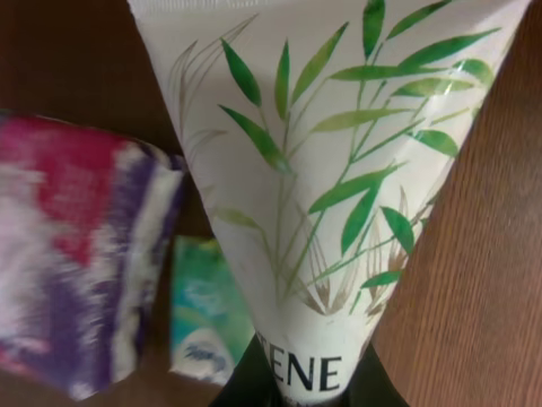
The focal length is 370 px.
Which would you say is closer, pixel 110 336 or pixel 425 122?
pixel 425 122

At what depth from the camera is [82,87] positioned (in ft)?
0.84

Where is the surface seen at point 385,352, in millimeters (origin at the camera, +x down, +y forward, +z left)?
(81, 194, -63)

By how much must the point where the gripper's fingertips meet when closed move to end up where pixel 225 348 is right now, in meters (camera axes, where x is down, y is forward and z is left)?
(0.038, 0.092, 0.031)

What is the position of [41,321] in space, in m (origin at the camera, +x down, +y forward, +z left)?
(0.057, 0.187, 0.111)

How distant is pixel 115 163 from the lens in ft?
0.61

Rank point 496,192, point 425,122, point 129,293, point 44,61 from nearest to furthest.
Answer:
point 425,122 < point 496,192 < point 129,293 < point 44,61

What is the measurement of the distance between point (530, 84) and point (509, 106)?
1.5 cm

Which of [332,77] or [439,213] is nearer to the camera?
[332,77]

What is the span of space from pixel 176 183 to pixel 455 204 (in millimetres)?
152

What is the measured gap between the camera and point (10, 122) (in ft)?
0.66

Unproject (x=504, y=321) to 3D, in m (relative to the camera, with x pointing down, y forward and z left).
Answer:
(0.060, 0.176, -0.119)

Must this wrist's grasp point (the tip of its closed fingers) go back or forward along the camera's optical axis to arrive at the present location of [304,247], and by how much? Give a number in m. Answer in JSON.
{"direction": "back", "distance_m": 0.036}

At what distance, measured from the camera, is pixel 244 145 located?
0.203ft

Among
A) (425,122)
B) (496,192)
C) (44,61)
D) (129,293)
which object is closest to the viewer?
(425,122)

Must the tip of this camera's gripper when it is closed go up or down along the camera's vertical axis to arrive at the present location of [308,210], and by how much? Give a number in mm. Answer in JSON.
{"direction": "up", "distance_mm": 33}

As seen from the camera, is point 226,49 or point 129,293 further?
point 129,293

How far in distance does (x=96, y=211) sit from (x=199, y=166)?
0.14 metres

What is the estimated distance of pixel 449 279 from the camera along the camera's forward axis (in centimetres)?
18.4

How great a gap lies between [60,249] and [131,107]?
0.334 ft

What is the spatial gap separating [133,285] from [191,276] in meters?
0.04

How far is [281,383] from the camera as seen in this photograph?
0.199ft

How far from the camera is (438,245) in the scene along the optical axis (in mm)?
186

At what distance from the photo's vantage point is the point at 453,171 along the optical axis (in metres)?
0.18

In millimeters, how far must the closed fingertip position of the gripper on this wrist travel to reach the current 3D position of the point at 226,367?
106

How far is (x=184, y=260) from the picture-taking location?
0.20 metres
